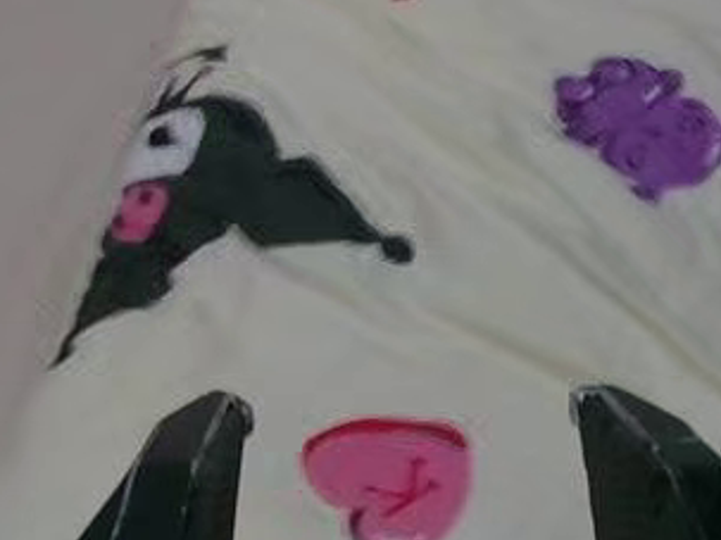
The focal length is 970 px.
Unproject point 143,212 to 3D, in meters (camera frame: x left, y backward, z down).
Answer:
(0.113, -0.511, -0.030)

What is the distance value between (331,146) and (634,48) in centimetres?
20.0

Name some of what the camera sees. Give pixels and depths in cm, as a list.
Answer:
- pink heart (386, 484): 38.8 cm

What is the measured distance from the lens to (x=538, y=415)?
1.350 ft

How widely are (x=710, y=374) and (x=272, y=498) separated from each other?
0.197 m

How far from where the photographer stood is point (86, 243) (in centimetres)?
57.2

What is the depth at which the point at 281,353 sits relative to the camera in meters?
0.440

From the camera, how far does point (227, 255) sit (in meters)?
0.483

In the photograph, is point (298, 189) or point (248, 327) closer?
point (248, 327)

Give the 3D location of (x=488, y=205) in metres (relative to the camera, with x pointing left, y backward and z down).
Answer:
(-0.066, -0.505, -0.033)

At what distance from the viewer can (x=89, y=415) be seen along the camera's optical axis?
0.414m

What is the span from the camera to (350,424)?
0.410 meters

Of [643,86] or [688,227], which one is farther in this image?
[643,86]

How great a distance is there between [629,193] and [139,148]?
0.908 ft

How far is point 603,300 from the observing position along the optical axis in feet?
1.503

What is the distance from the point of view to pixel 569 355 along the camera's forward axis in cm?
43.5

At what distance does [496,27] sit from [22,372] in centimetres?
35.2

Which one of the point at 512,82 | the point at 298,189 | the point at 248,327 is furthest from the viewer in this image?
the point at 512,82
